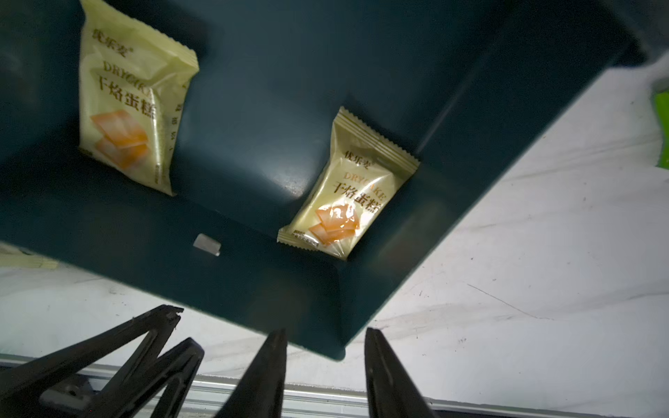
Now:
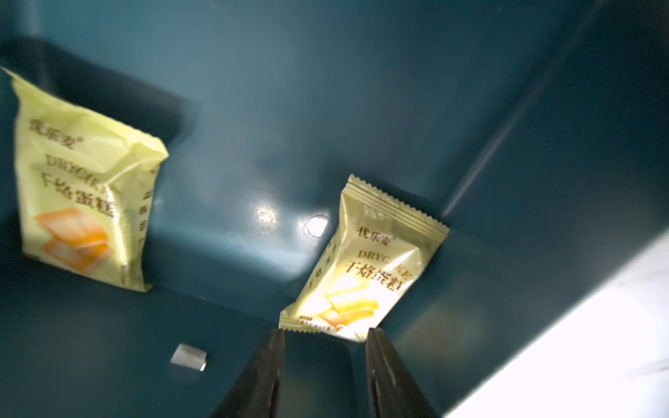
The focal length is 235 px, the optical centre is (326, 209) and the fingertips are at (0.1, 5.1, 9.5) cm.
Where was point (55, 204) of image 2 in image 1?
[107, 107]
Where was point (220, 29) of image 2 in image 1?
out of view
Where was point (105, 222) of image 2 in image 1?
[146, 123]
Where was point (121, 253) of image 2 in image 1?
[156, 153]
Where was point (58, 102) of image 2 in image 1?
[114, 17]
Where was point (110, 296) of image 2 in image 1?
[144, 196]
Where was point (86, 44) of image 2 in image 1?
out of view
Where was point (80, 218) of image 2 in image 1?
[126, 120]
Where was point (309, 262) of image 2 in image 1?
[306, 186]
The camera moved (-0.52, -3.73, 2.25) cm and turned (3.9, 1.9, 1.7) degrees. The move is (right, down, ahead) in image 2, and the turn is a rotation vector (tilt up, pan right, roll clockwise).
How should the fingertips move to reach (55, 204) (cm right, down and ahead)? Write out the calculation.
In image 1: (107, 107)
Lens distortion: small, but non-square pixels can throw off triangulation
Depth ≈ 9.3 cm
Right of the camera = (x - centre x) × depth / focal length = (55 - 326) × 9.3 / 235 = -10.7 cm
Down from the camera = (y - centre y) × depth / focal length = (204 - 209) × 9.3 / 235 = -0.2 cm
From the fingertips = (right, down, depth) - fingertips = (-10.7, -0.2, 9.3) - (0.1, 5.1, 9.5) = (-10.8, -5.3, -0.2) cm
Is that point where the fingertips would close? no
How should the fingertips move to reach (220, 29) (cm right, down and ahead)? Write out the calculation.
In image 1: out of view, so can't triangulate
Depth ≈ 8.5 cm
Right of the camera ≈ -3.9 cm
Down from the camera ≈ -6.1 cm
From the fingertips = (right, down, depth) - fingertips = (-3.9, -6.1, 8.5) - (0.1, 5.1, 9.5) = (-4.0, -11.2, -1.0) cm
Is that point where the fingertips would close? no
